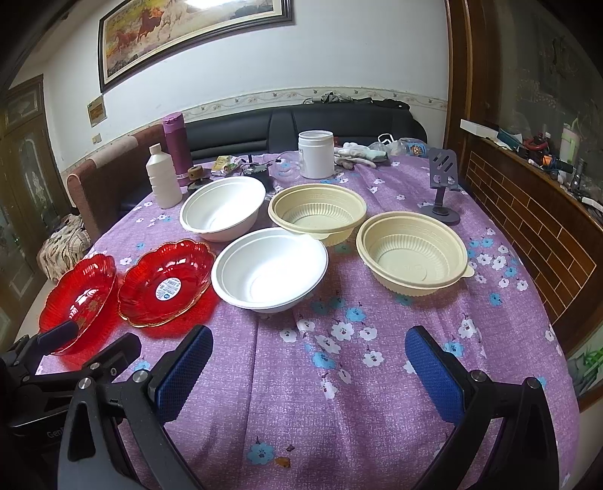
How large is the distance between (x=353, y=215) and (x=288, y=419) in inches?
11.65

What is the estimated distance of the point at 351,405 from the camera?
0.527 ft

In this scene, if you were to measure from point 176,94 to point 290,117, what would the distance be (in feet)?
3.460

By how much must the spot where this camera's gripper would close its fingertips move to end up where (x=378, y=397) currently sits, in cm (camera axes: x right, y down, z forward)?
(6.3, 8.8, 4.7)

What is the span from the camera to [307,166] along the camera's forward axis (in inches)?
20.27

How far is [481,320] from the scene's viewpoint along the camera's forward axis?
0.724 ft

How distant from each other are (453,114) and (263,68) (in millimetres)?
1390

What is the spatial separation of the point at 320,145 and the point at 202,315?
423mm

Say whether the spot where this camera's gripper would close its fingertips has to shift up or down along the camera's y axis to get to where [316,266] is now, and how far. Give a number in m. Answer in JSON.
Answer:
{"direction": "up", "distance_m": 0.029}

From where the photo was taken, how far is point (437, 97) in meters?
1.256

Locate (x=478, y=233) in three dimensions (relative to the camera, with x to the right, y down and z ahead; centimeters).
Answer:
(30.0, -4.7, 32.5)

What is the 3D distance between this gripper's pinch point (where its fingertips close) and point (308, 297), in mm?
142

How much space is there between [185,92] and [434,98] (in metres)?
1.970

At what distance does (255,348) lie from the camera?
0.227 metres

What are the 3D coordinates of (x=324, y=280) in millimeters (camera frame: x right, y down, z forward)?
(21, 26, 292)

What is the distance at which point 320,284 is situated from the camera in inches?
11.28

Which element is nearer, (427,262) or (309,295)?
(309,295)

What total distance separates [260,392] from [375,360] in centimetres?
11.6

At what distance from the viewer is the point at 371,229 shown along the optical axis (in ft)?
0.996

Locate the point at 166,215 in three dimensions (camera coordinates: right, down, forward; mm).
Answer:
(-329, -102, 459)

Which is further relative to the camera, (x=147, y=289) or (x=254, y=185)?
(x=254, y=185)

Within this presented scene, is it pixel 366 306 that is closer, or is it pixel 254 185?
pixel 366 306

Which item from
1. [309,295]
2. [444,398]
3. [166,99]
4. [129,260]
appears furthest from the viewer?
[166,99]

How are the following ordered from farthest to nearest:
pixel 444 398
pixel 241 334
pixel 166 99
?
pixel 166 99 → pixel 241 334 → pixel 444 398

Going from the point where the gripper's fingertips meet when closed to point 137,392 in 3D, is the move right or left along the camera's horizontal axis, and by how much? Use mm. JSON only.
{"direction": "left", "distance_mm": 59}

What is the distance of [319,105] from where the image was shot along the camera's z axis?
1332 mm

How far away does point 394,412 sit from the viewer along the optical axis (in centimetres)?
16.3
